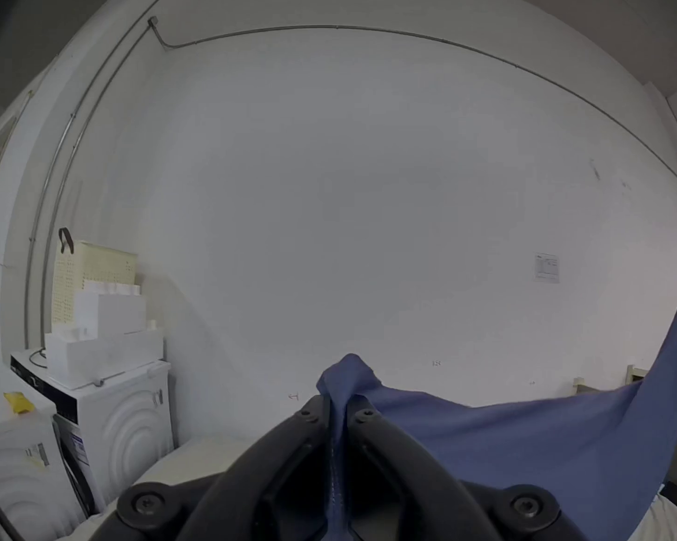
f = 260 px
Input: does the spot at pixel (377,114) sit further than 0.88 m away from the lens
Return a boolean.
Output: true
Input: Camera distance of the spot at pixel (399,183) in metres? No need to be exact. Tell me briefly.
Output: 1.2 m or so.
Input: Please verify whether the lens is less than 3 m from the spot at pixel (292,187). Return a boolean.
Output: true
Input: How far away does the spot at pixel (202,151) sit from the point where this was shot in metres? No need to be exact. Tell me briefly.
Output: Maybe 1.3 m.
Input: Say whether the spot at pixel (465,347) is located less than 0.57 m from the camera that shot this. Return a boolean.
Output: false
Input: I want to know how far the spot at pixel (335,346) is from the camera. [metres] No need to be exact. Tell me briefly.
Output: It's roughly 1.1 m from the lens.
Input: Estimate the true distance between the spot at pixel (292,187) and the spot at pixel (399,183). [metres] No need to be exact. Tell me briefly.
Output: About 0.5 m, straight-line.
